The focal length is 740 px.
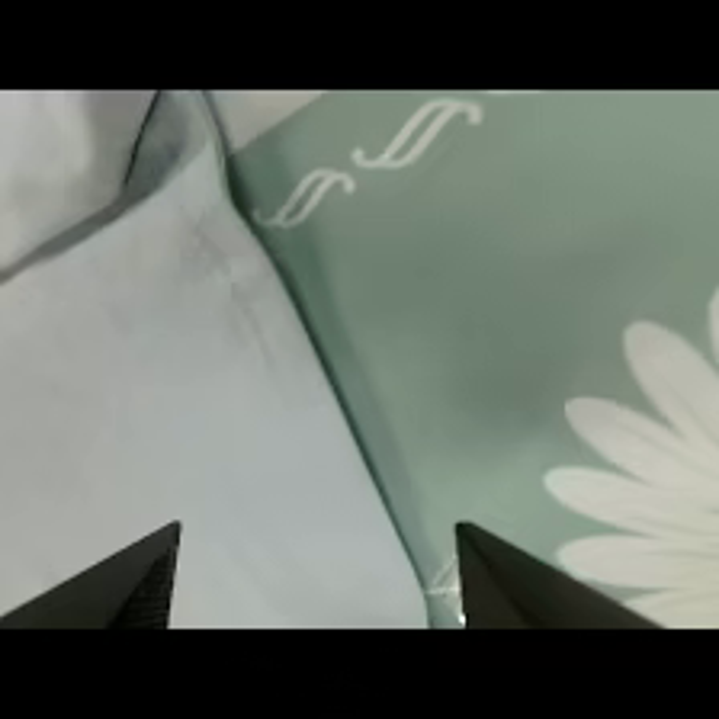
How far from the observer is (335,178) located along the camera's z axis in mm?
193

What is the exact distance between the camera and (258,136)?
0.657 ft

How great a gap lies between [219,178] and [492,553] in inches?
4.94

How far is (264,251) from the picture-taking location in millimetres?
211

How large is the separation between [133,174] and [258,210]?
46 millimetres

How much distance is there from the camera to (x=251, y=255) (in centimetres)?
21.2

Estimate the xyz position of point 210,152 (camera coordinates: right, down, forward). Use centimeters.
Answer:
(-2.9, -6.9, 20.6)

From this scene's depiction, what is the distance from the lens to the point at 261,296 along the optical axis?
0.214 meters

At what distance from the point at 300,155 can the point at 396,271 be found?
4.0 cm

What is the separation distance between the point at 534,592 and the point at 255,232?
0.124 m

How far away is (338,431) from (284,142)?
8.3cm

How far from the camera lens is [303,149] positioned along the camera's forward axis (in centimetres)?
19.4

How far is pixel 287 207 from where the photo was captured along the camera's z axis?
0.204 metres

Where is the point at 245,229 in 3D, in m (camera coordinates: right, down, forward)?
(-0.019, -0.049, 0.211)

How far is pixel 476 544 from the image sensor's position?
0.179m

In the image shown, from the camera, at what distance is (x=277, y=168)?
0.657 ft

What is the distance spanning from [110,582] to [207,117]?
128 millimetres

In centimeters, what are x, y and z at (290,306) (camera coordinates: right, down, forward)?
(-0.6, -2.7, 21.2)
